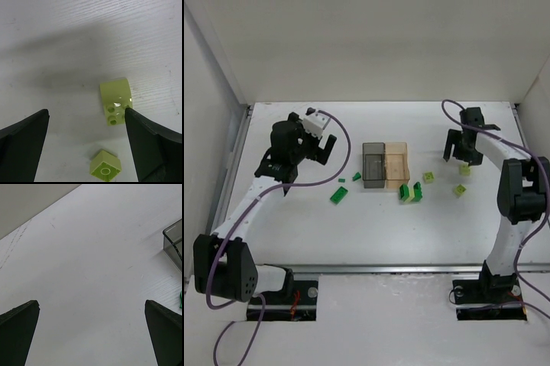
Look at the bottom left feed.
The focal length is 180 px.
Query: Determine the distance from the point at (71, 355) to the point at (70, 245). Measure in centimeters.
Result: Straight line: 24.7 centimeters.
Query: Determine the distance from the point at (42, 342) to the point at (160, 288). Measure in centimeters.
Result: Straight line: 26.7 centimeters.
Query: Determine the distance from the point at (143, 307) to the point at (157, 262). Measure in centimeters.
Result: Straight line: 9.4 centimeters.
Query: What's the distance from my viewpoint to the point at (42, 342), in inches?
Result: Approximately 14.8 inches.
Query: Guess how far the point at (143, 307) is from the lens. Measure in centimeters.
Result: Around 33.4 centimeters.
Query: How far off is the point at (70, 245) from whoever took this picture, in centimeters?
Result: Estimated at 43.5 centimeters.
